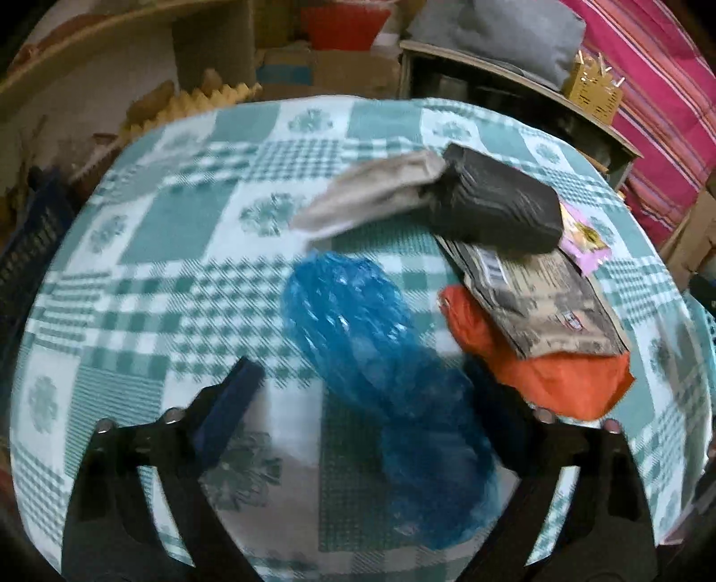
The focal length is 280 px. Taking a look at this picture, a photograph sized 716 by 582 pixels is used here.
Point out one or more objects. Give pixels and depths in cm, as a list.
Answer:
- checked tablecloth (170, 224): 16.3 cm
- crumpled blue plastic bag (358, 340): 9.9 cm
- grey printed packet (546, 300): 13.5 cm
- pink snack packet (586, 242): 16.7 cm
- orange wrapper (560, 385): 11.0 cm
- beige scrap (372, 197): 12.1 cm

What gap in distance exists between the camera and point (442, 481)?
0.242 feet

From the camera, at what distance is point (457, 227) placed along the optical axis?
0.148 meters

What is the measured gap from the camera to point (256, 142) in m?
0.231

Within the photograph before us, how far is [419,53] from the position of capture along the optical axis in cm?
48.2

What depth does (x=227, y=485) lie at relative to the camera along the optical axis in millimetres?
83

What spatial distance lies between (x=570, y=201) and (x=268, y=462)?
0.339 metres

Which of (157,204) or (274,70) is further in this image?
(274,70)

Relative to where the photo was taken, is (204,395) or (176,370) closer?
(204,395)

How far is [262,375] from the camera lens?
11.1cm

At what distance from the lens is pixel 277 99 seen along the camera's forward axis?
0.550 metres

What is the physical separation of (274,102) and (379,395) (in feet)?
1.071

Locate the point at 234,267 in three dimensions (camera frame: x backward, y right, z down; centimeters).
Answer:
(-14.6, -7.0, -1.0)

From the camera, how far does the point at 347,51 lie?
0.454m

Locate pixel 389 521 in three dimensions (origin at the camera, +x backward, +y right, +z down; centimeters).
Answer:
(-8.0, 1.3, 9.5)

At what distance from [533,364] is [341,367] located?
0.093m

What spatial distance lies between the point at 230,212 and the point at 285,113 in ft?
0.547

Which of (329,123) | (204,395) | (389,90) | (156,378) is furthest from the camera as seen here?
(389,90)
